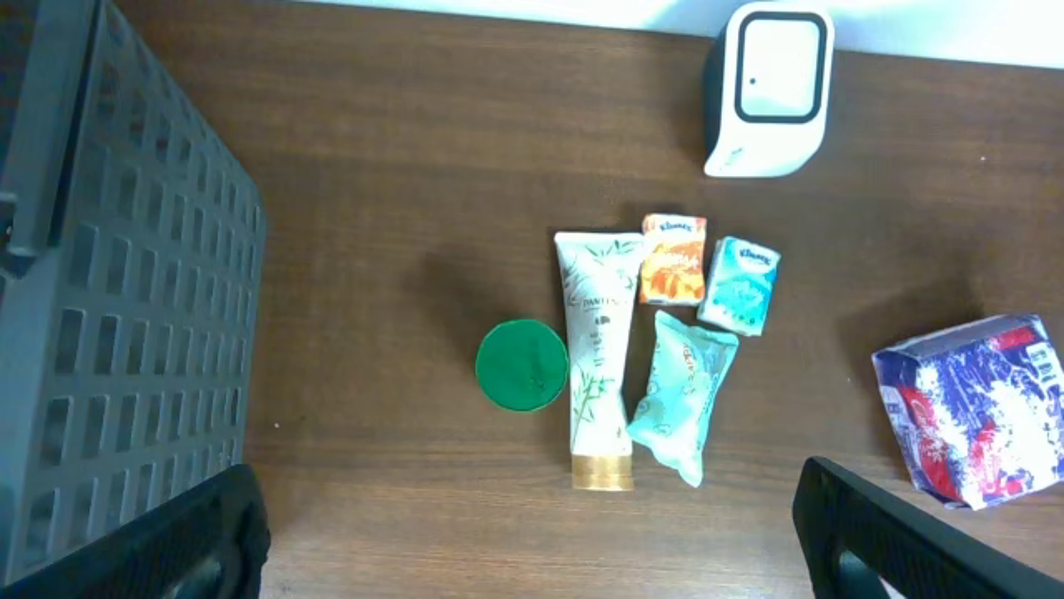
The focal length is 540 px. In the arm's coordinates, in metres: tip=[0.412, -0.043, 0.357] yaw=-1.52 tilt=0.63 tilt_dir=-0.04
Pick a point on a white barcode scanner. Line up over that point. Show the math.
White barcode scanner: pixel (767, 77)
Where the gripper would land: (505, 415)
Gap right in the picture: about 0.206 m
Gap up in the picture: about 0.272 m
Picture right, in the arm's axes = (cos(yaw), sin(yaw)) = (cos(-1.52), sin(-1.52)) = (0.051, -0.999)
Picture up, in the arm's axes = (-sin(yaw), cos(yaw)) = (0.999, 0.051)
Move = gap right * picture right + gap up * picture up = 0.206 * (0.051, -0.999) + 0.272 * (0.999, 0.051) = (0.282, -0.192) m
New position = tip + move = (0.412, -0.043) + (0.282, -0.192) = (0.694, -0.235) m
Distance to move = sqrt(0.282^2 + (-0.192)^2) = 0.341 m
Lined up before the move (within 0.02 m)? 0.341 >= 0.02, so no
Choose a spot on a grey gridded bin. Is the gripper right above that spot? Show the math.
Grey gridded bin: pixel (130, 300)
Where the gripper would land: (505, 415)
Gap right in the picture: about -0.191 m
Gap up in the picture: about 0.061 m
Picture right, in the arm's axes = (cos(yaw), sin(yaw)) = (cos(-1.52), sin(-1.52)) = (0.051, -0.999)
Picture up, in the arm's axes = (-sin(yaw), cos(yaw)) = (0.999, 0.051)
Move = gap right * picture right + gap up * picture up = -0.191 * (0.051, -0.999) + 0.061 * (0.999, 0.051) = (0.051, 0.194) m
New position = tip + move = (0.412, -0.043) + (0.051, 0.194) = (0.463, 0.151) m
Distance to move = sqrt(0.051^2 + 0.194^2) = 0.201 m
Lined up (within 0.02 m)? 0.201 >= 0.02, so no
